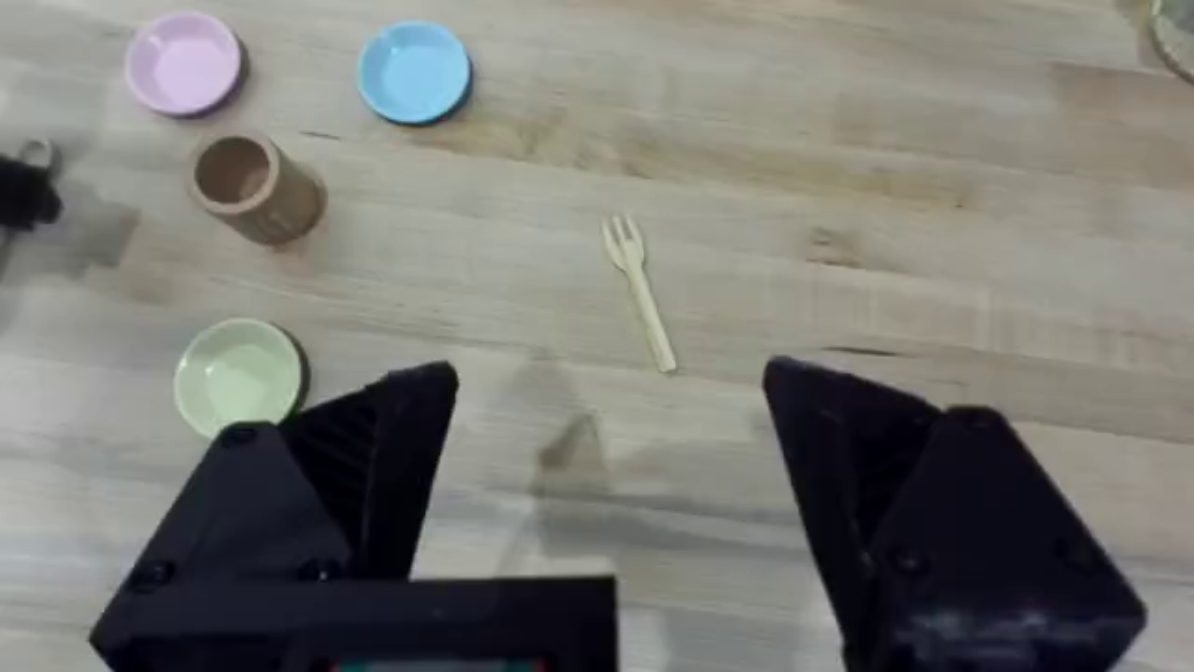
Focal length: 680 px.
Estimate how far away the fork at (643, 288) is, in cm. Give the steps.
Real size ~ 11.5 cm
Edge pixels: (612, 215), (678, 368)
Size in pixels = sqrt((678 - 612)**2 + (368 - 215)**2) = 167 px
Distance from the camera = focal length * real size / size in pixels = 680 * 11.5 / 167 = 46.8 cm
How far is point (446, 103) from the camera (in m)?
0.481
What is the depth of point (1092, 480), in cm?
45.1
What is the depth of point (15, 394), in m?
0.441
